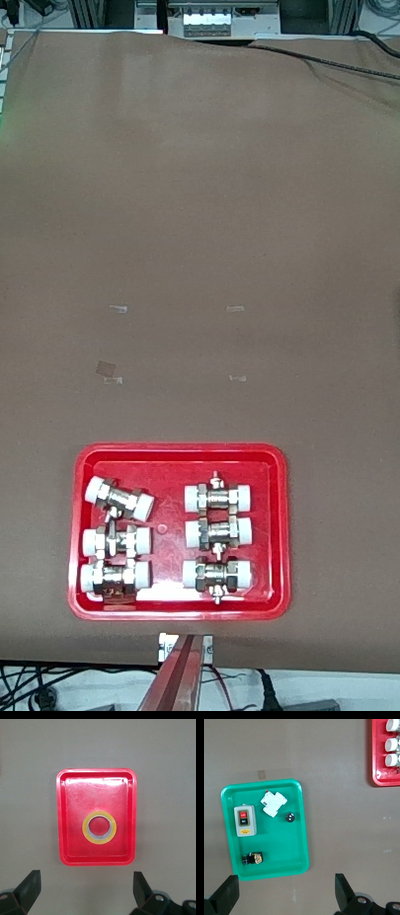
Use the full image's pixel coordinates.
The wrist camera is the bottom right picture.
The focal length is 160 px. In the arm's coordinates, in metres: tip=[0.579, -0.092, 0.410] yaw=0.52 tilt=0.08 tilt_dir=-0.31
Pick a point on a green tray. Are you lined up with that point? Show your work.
Green tray: at (284, 848)
Where the gripper would land: (288, 818)
Error right in the image: about -0.021 m
Error up in the image: about -0.115 m
Image right, in the arm's axes = (cos(yaw), sin(yaw)) = (cos(0.52), sin(0.52)) = (0.868, 0.497)
Image up, in the arm's axes = (-sin(yaw), cos(yaw)) = (-0.497, 0.868)
Move = error right * image right + error up * image up = -0.021 * (0.868, 0.497) + (-0.115) * (-0.497, 0.868) = (0.039, -0.110) m
New position = tip + move = (0.579, -0.092) + (0.039, -0.110) = (0.618, -0.202) m
Distance to move = sqrt(0.039^2 + (-0.110)^2) = 0.117 m
Lined up (within 0.02 m)? 0.117 >= 0.02, so no
